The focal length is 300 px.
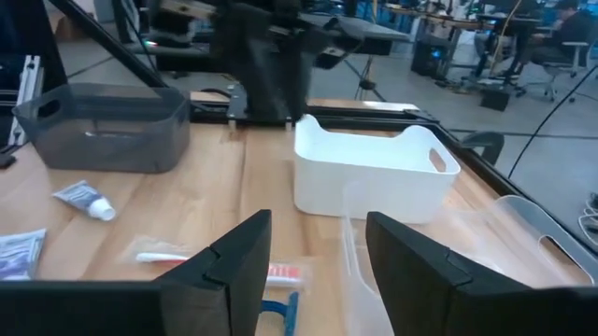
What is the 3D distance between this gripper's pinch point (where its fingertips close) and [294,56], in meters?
0.18

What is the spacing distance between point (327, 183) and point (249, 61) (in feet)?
0.56

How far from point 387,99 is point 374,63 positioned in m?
2.38

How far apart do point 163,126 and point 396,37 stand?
0.74 meters

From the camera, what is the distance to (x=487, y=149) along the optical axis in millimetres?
558

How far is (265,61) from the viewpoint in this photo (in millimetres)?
233

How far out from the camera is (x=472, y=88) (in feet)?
12.21

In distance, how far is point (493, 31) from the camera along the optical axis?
348.9 centimetres

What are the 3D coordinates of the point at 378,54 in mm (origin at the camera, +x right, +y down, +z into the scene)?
(245, -343, 905)

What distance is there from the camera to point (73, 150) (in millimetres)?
404

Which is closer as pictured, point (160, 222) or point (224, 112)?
point (160, 222)

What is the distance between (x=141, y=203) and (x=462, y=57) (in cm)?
436.2

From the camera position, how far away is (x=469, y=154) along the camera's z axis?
530mm

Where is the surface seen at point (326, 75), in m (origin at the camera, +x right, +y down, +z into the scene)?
(0.357, -1.126, 3.624)

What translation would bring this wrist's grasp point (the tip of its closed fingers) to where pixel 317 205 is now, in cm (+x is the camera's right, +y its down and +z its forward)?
(1.4, 2.5, 26.2)

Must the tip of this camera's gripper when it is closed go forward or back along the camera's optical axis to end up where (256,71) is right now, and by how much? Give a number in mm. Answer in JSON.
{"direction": "forward", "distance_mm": 117}

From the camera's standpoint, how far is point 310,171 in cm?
34.2

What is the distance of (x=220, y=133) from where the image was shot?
1.817 feet

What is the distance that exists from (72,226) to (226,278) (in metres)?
0.35

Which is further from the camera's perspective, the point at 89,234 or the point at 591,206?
the point at 591,206

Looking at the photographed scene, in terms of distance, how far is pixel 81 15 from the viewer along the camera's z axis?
0.47 metres

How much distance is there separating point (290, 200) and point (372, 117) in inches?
13.86

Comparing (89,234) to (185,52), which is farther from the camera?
(185,52)

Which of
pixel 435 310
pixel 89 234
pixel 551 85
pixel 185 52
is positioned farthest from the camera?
pixel 551 85

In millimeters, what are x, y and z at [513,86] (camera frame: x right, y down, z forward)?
(2579, -992, 3585)

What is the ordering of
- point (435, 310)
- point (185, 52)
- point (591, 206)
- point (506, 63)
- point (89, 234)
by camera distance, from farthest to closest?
1. point (506, 63)
2. point (591, 206)
3. point (185, 52)
4. point (89, 234)
5. point (435, 310)

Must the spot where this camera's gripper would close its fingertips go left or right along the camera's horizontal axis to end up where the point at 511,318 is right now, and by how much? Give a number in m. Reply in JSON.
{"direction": "right", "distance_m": 0.021}
